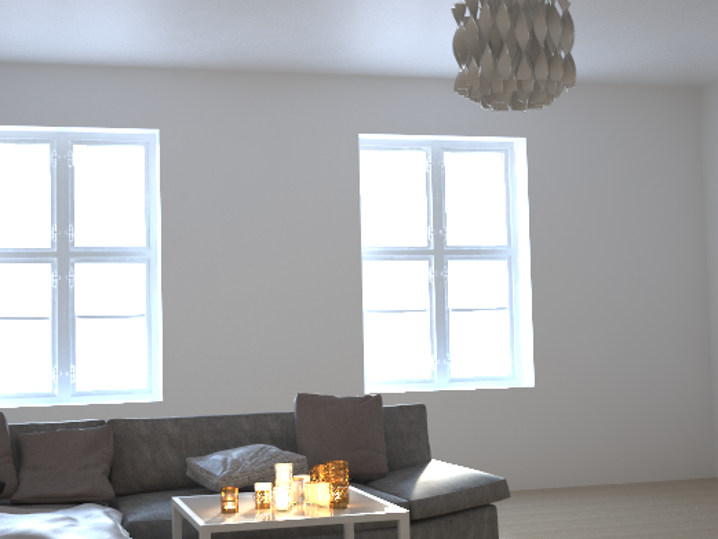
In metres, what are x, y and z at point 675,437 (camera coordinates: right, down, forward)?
(2.23, 1.18, 8.59)

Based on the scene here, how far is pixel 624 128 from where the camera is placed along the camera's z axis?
28.3 feet

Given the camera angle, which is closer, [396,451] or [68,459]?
[68,459]

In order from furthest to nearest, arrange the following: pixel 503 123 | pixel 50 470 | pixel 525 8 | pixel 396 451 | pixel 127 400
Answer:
pixel 503 123 → pixel 127 400 → pixel 396 451 → pixel 50 470 → pixel 525 8

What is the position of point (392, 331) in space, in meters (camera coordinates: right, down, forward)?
(0.23, 0.42, 8.34)

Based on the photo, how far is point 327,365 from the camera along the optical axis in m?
7.94

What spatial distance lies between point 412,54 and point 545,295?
1.98 m

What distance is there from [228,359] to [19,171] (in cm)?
177

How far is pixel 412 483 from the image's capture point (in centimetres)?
510

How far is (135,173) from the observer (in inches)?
312

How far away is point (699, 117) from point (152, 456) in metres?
5.20

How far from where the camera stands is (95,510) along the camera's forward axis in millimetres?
4603

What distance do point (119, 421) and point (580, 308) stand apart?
13.3 feet

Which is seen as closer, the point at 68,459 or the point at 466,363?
the point at 68,459

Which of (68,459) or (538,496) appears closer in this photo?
(68,459)

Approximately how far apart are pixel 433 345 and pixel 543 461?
108 centimetres

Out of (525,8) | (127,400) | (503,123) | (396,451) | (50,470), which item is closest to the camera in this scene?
(525,8)

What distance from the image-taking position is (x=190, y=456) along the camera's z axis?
535 cm

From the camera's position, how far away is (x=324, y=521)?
3.88 m

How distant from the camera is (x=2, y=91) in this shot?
7484 millimetres

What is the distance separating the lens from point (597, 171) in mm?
8545

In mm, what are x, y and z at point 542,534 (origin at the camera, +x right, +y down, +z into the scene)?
(968, 1397, 6460)

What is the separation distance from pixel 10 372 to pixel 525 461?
3.42m
